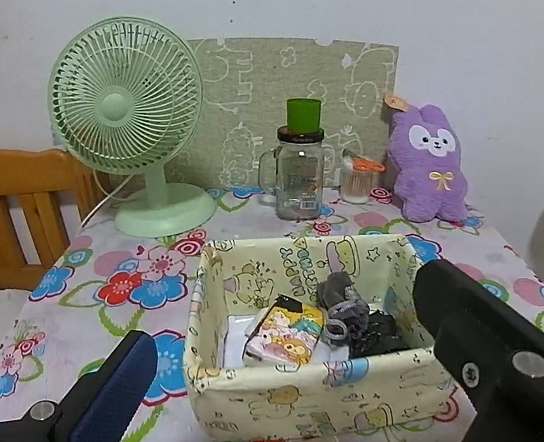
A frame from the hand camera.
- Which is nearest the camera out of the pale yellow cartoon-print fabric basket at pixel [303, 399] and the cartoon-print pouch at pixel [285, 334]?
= pale yellow cartoon-print fabric basket
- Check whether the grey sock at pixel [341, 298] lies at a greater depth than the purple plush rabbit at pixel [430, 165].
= no
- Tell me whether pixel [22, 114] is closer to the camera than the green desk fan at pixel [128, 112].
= no
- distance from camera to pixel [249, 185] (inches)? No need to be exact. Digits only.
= 28
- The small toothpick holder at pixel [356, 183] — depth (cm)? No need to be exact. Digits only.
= 62
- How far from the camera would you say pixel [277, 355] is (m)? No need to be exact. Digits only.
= 0.26
